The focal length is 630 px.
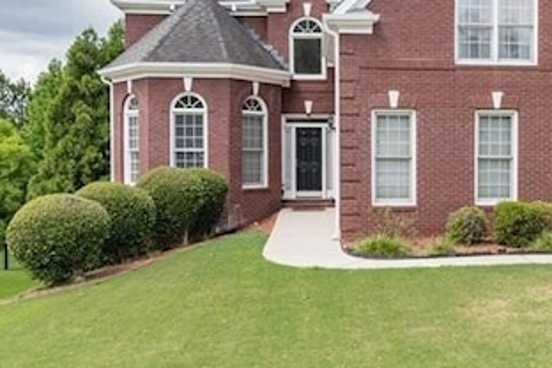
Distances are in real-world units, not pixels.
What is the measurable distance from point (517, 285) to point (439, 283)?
108 centimetres

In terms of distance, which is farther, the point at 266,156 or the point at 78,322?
the point at 266,156

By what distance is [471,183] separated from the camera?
1273 centimetres

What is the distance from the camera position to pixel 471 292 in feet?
26.6

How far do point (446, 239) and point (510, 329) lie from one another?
551 centimetres

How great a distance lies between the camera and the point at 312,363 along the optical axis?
5.81 metres

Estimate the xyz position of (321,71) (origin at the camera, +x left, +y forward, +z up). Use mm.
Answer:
(-1387, 19120, 3402)

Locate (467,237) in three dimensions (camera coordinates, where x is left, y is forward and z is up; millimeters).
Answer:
(-3670, 11756, -1042)

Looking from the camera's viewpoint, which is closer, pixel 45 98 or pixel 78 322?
pixel 78 322

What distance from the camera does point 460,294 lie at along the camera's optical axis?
317 inches

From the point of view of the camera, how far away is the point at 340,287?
8.92 metres

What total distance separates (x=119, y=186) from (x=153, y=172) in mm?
1900

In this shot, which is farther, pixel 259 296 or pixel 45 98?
pixel 45 98

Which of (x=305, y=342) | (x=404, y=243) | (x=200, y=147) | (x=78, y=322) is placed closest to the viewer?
(x=305, y=342)

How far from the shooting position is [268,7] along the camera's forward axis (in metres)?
19.4

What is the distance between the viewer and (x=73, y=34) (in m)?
40.1

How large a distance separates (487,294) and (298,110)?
11.9 meters

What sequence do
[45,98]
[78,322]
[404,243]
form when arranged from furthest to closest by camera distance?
[45,98] → [404,243] → [78,322]

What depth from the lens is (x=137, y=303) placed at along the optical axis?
9134 mm

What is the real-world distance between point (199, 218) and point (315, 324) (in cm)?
827

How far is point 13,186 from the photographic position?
4197 centimetres

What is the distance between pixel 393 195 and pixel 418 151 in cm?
106

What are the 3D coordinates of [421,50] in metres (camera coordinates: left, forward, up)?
(-3.03, 12.80, 2.78)
